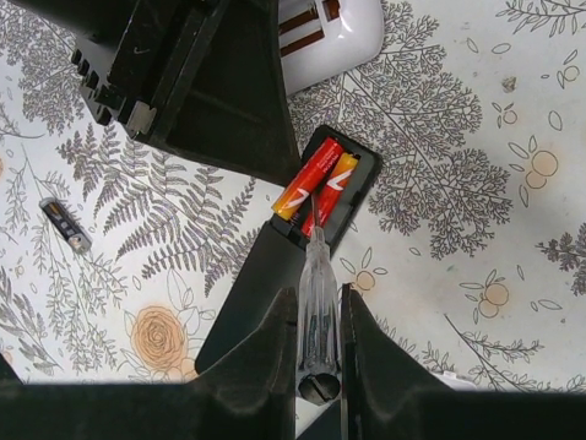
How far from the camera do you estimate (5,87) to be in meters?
0.334

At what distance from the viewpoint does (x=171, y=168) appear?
0.915ft

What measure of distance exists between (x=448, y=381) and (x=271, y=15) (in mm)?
171

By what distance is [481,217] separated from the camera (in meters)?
0.208

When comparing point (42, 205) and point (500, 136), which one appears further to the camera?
point (42, 205)

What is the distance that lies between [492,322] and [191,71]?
161 mm

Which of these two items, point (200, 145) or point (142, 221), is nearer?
point (200, 145)

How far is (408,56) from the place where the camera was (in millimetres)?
218

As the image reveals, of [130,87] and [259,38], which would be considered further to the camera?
[259,38]

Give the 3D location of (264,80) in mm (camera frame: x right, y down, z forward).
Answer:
(-11, -55, 192)

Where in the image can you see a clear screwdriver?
[318,307]

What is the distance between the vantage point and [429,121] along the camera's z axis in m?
0.216

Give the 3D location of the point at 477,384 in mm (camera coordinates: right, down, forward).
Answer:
(84, 75, 211)

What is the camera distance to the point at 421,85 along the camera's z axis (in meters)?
0.217

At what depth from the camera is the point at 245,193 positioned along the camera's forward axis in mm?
259

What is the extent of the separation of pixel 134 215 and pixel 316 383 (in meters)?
0.209

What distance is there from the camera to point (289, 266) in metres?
0.236

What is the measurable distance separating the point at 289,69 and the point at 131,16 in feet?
0.310
